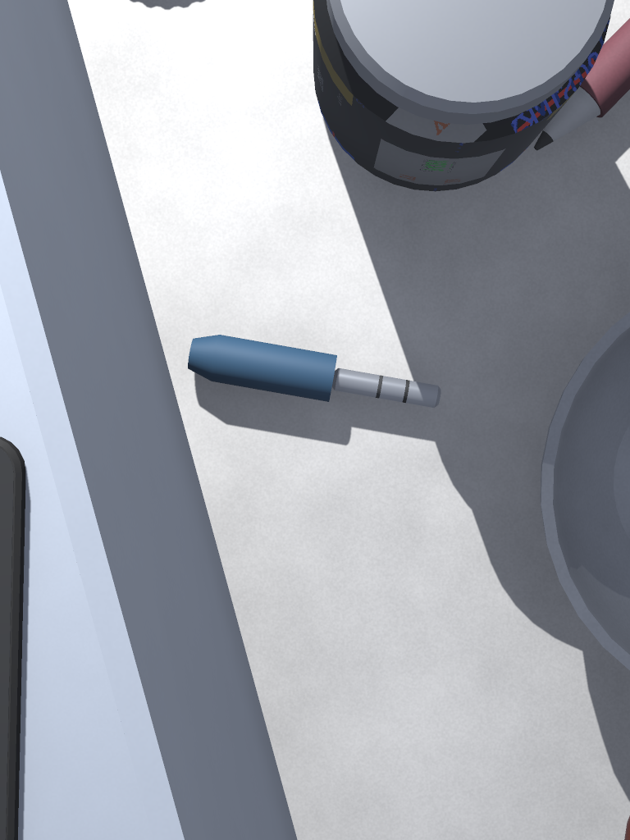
Prompt: Measure how far point (345,130) and the plug seen at (296,372) are from each other.
Response: 6.6 centimetres

Prompt: What's the range from the camera to point (315,654)?
Response: 38.0 centimetres

Prompt: distance camera the plug seen at (296,372)
Response: 36.5 centimetres

Prompt: Work out whether point (445,143) or point (613,29) is the more distant one.
Response: point (613,29)

Prompt: What's the distance to point (381,152) from the camera position?
Response: 33.6 centimetres

Prompt: How far apart are point (445,143) and point (613,29) in real space, point to point?
Response: 10.4 centimetres

Prompt: Could you estimate how far point (431,182) is from the camera?
Response: 35.7 centimetres

